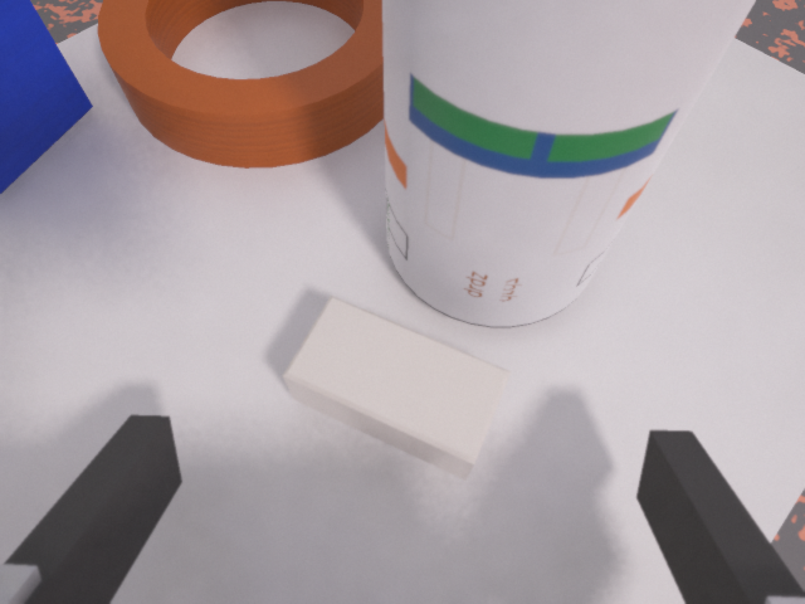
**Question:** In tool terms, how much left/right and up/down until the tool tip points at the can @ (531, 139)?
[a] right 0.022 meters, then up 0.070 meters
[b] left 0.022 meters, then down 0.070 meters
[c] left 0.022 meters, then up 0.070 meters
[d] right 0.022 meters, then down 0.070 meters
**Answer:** [a]

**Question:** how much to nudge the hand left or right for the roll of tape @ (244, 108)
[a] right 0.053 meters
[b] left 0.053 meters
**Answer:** [b]

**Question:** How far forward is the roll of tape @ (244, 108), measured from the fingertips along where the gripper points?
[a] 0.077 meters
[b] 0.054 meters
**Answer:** [a]

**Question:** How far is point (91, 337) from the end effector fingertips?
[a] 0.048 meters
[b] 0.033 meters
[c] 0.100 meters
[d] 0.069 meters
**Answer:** [c]

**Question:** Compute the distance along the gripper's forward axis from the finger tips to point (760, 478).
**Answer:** 0.017 meters

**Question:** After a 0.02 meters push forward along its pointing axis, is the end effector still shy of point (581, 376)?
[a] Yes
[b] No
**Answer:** [a]

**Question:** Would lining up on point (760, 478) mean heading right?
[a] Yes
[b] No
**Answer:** [a]

